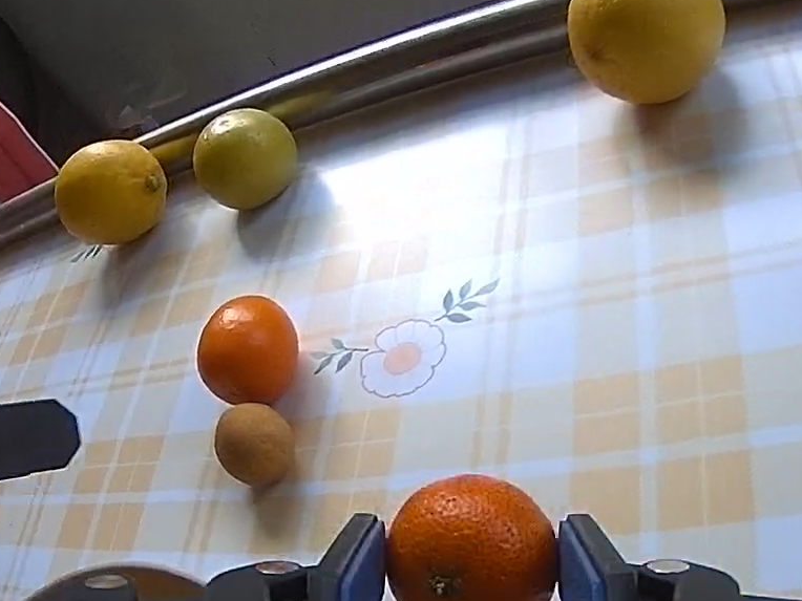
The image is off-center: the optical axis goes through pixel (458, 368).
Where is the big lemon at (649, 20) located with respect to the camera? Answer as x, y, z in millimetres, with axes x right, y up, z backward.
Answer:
(61, 106, -239)
